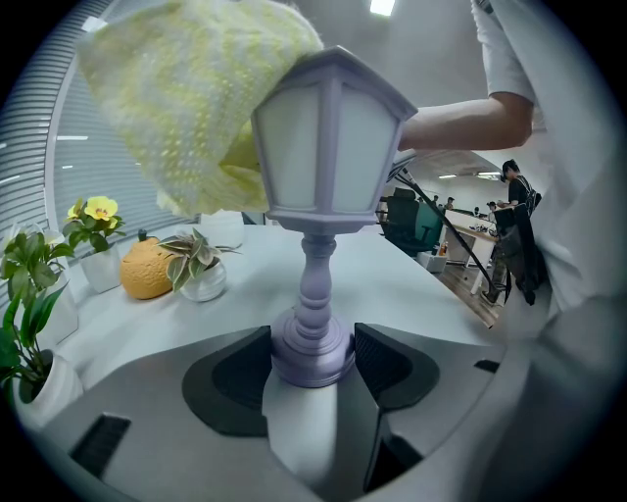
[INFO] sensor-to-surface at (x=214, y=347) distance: 54 mm
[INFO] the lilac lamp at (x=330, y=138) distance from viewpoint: 43 mm
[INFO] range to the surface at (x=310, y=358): 84 mm
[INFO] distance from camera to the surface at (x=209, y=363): 42 mm
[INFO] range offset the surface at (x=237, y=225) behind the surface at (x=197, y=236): 173 mm
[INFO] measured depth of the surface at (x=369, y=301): 181 mm
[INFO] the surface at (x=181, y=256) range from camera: 121 mm
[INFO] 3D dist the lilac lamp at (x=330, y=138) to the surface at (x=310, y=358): 116 mm
